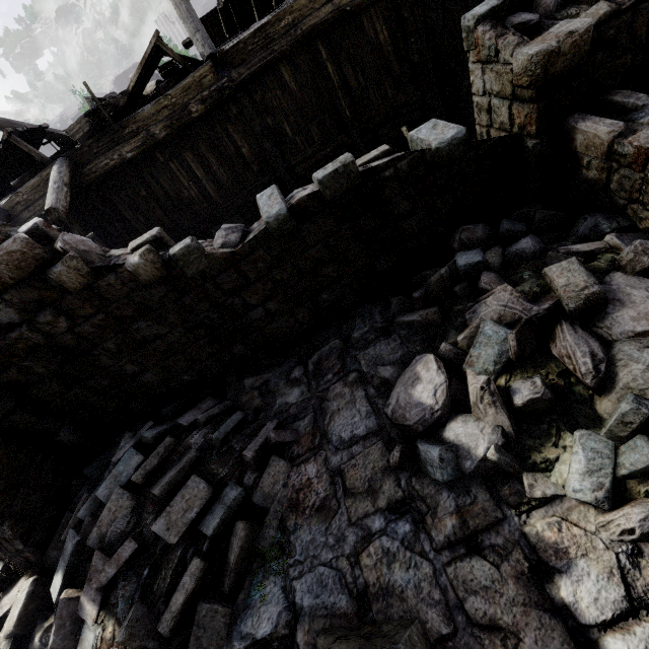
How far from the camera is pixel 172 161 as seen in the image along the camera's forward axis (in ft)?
29.4

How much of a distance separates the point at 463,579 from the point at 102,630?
4071mm

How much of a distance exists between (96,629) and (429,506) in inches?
160

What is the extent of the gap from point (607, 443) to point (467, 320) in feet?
6.04

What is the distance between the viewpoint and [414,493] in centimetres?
360

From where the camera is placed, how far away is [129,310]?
4.70m

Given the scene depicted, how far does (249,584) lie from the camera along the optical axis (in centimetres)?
374

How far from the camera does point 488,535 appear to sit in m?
3.09

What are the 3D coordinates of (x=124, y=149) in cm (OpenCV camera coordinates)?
(-520, -454, 842)

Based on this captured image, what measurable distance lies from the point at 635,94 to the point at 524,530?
16.4 feet

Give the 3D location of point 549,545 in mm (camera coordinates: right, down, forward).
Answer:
(1983, 1947, 2865)

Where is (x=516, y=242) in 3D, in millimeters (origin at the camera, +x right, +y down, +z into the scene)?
(2623, -1114, 4430)

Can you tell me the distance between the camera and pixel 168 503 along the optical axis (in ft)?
14.1

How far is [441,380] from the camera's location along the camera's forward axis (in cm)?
374

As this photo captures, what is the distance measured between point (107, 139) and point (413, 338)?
9.11 meters

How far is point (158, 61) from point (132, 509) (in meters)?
11.1

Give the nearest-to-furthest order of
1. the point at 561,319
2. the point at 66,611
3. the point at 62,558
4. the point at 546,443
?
the point at 546,443
the point at 561,319
the point at 66,611
the point at 62,558

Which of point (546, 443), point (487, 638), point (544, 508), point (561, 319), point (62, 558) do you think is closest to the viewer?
point (487, 638)

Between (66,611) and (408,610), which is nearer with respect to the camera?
(408,610)

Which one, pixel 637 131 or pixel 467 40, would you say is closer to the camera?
pixel 637 131

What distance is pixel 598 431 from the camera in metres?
3.02

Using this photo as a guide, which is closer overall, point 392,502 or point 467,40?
point 392,502

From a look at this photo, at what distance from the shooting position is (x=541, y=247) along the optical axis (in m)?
4.20
